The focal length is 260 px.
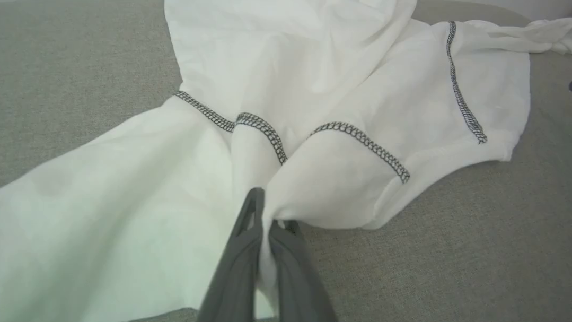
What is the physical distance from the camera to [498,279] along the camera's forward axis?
16.9cm

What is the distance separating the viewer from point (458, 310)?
0.156 m

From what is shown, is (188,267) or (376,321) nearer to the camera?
(188,267)

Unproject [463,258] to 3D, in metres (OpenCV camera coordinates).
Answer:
(0.115, 0.063, 0.172)

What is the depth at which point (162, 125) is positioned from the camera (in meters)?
0.153

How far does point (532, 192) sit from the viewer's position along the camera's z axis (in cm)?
21.0

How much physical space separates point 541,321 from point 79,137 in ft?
1.049

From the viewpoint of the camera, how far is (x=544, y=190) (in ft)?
0.701

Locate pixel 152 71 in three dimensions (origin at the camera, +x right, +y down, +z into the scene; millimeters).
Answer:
(-112, -75, 213)

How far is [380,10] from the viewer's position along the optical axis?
0.262 metres

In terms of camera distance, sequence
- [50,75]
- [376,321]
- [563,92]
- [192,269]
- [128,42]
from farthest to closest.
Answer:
[563,92] > [128,42] > [50,75] > [376,321] > [192,269]

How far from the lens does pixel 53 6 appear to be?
0.258 m

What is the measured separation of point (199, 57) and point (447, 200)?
0.726 feet

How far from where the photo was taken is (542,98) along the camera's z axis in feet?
0.964

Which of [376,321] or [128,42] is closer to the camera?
[376,321]

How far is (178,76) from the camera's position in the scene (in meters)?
0.212

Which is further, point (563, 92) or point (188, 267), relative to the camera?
point (563, 92)

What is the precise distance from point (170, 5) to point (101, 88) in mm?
121

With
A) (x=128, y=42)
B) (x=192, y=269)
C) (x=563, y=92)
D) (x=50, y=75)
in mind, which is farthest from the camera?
(x=563, y=92)

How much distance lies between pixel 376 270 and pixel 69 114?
0.231 meters

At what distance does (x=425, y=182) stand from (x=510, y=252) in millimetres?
76

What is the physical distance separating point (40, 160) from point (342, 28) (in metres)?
0.258

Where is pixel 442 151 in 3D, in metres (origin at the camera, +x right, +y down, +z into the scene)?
(0.111, -0.006, 0.188)
